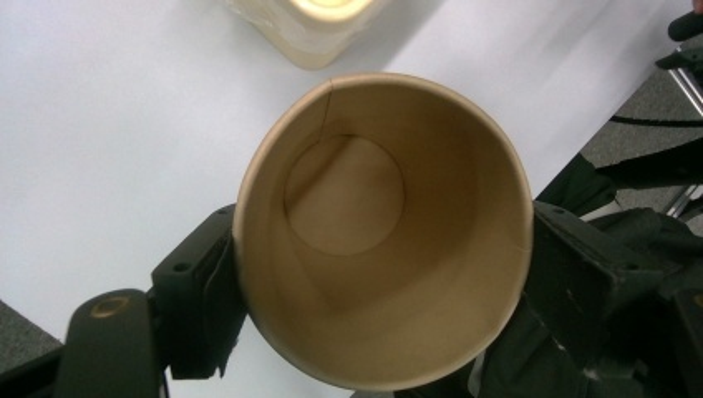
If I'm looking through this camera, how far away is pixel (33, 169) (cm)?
Around 30.4 centimetres.
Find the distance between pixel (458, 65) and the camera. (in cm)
Around 36.6 centimetres.
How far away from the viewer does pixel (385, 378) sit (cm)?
Around 7.6 centimetres.
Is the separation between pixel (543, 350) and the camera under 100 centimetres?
Yes.
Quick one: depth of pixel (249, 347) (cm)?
Around 35.2 centimetres.
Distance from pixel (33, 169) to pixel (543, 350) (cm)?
Around 57.8 centimetres.
